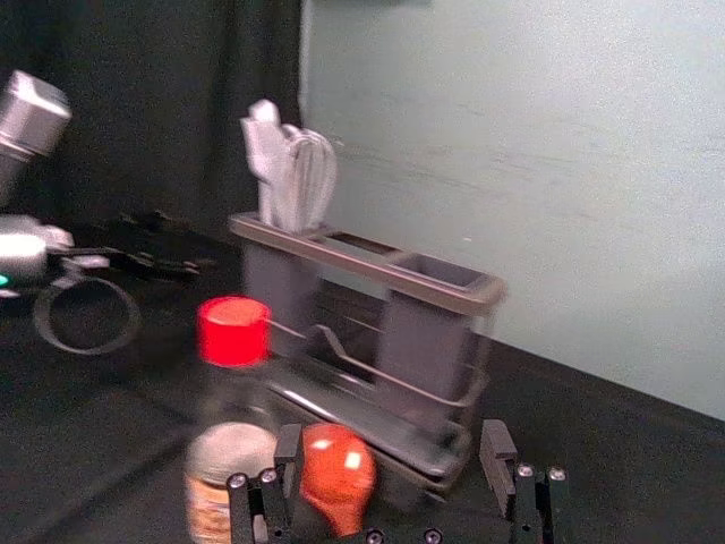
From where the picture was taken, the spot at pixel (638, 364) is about 0.781 m away.
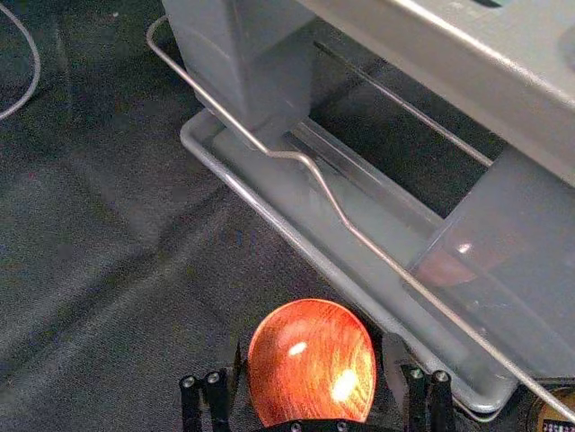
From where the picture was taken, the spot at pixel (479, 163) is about 0.245 m away.
